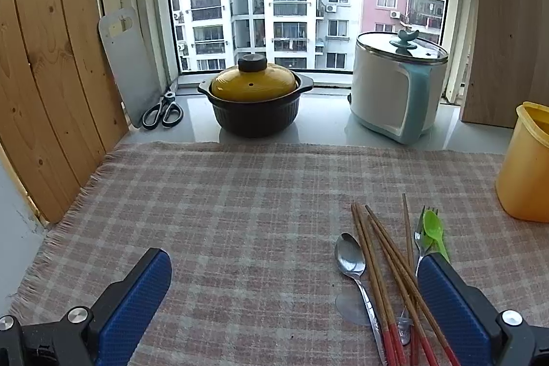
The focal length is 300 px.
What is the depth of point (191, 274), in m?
0.30
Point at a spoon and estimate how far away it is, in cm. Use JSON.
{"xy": [350, 259], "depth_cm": 30.7}
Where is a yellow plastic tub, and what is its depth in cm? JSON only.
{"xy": [532, 163], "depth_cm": 29.1}
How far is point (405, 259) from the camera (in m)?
0.29
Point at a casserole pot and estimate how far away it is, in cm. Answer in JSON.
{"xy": [253, 97], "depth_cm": 45.4}
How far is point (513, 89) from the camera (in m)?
0.51
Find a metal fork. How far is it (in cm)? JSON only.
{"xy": [404, 322], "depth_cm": 25.0}
